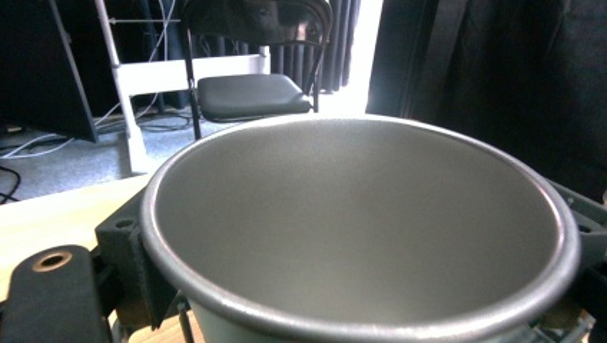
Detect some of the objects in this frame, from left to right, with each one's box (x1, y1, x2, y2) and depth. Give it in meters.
- black monitor: [0, 0, 97, 141]; 1.296 m
- white metal stand: [94, 0, 271, 174]; 1.471 m
- black folding chair: [180, 0, 332, 139]; 0.873 m
- black curtain: [366, 0, 438, 117]; 1.244 m
- black curtain: [429, 0, 607, 202]; 1.056 m

